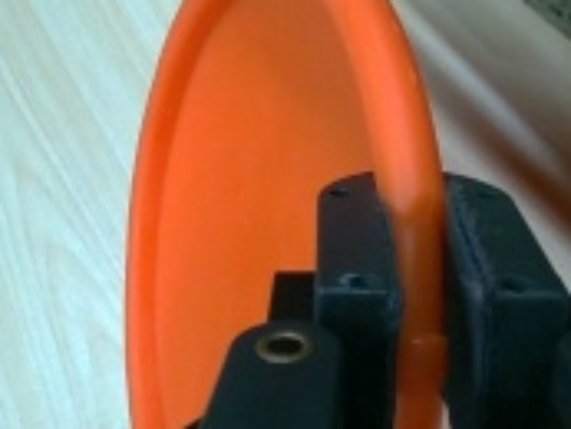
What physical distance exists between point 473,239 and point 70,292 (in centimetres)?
20.1

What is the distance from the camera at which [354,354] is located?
0.249 feet

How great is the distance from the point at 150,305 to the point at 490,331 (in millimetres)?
171

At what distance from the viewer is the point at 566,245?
0.190 meters

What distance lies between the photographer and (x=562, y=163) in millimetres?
198

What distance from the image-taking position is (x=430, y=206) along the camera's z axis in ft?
0.296

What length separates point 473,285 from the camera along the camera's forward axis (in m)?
0.076

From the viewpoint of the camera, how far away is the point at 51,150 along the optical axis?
0.942 feet

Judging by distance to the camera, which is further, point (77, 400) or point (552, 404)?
point (77, 400)

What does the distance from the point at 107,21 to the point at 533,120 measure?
7.16 inches

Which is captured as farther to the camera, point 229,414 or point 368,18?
point 368,18

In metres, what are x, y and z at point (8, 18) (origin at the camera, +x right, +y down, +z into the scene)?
(-0.124, -0.089, 0.327)

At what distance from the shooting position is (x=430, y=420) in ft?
0.290

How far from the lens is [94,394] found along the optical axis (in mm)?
240

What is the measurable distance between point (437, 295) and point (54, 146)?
0.230m

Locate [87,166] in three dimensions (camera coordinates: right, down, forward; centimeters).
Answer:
(-7.4, -1.8, 27.5)

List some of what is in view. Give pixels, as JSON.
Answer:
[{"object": "plate", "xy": [249, 163]}]

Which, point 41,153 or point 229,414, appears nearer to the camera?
point 229,414
